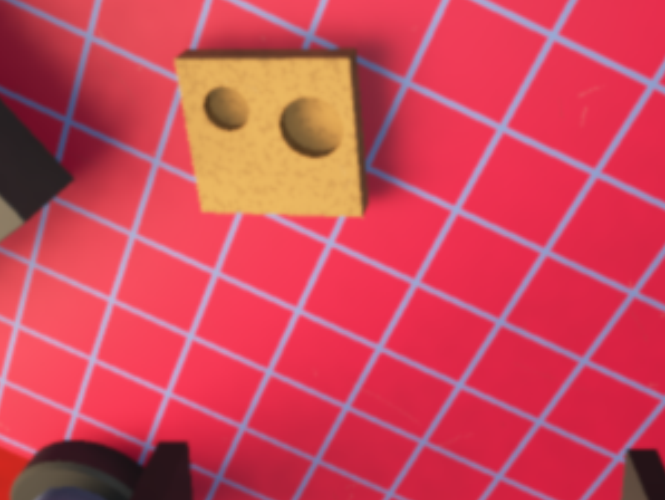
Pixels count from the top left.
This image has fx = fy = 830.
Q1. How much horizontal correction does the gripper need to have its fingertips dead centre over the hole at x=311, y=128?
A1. ~8.1 centimetres.

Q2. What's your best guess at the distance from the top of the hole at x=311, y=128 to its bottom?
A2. ~0.8 centimetres.

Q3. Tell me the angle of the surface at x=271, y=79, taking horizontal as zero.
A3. ~0°.

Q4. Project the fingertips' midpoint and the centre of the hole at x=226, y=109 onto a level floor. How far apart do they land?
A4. ~11.3 centimetres.

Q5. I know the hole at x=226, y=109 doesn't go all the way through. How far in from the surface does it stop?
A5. ~0.7 centimetres.

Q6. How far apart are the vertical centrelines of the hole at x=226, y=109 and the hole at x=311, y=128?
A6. ~3.7 centimetres.

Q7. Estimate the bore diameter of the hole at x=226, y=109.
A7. ~2.0 centimetres.

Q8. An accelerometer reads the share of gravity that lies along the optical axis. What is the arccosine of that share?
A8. ~34°.

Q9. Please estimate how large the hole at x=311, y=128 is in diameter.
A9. ~2.8 centimetres.

